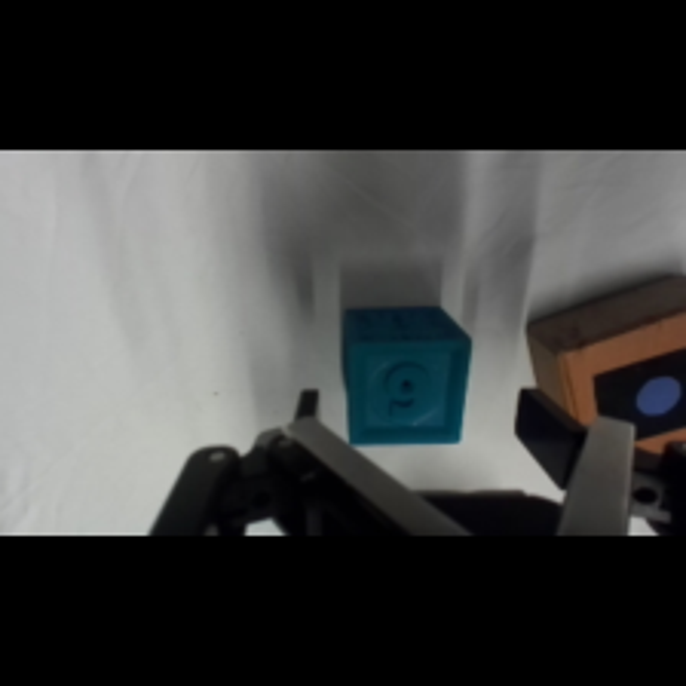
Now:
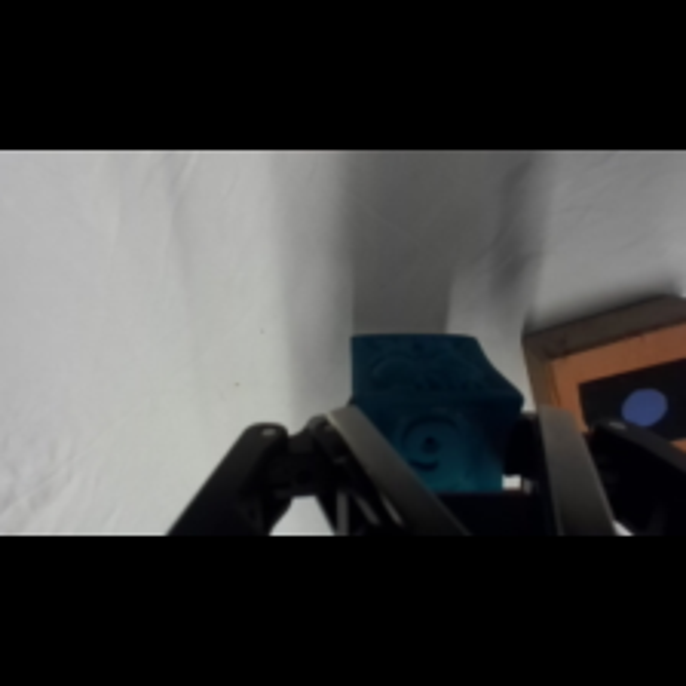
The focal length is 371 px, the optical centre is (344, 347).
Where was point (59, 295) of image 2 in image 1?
out of view
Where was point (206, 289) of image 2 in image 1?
[170, 288]
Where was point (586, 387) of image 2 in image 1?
[601, 378]
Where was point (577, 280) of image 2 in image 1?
[585, 261]
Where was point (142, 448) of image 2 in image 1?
[109, 470]
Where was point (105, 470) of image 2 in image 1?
[68, 496]
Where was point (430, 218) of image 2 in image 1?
[428, 198]
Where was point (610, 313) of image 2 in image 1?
[619, 296]
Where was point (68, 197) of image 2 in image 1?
out of view
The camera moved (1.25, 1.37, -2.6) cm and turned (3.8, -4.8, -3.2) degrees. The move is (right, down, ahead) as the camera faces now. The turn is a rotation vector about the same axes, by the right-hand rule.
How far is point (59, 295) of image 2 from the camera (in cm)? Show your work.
Same point in image 1: out of view, so can't triangulate
Depth by eye ≈ 24.9 cm
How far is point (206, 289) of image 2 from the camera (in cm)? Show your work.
Same point in image 1: (170, 288)
Lens distortion: small
Without the rotation = (170, 288) rotated by (-3.8, 4.8, 3.2) degrees = (211, 306)
Disparity in y = 306 - 289 = 17 px
Pixels from centre = 306 - 347 = -41 px
Depth = (focal length * move down - pixels from centre * move ahead) / disparity = (371 * 1.37 - (-41) * (-2.6)) / 17 = (508.27 - 106.6) / 17 = 401.67 / 17 = 23.6 cm
